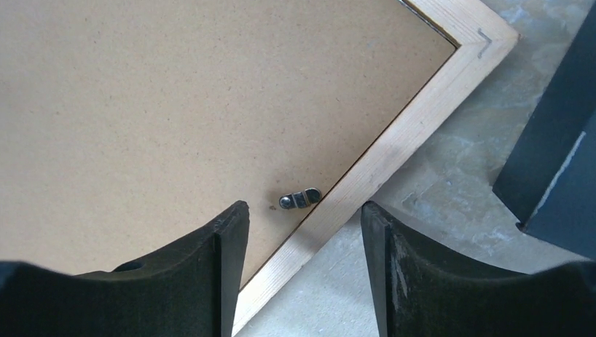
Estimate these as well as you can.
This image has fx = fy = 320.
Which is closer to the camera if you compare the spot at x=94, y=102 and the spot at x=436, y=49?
spot at x=436, y=49
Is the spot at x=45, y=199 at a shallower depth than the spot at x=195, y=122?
no
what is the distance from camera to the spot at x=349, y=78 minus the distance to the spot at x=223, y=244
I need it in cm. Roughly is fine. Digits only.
5
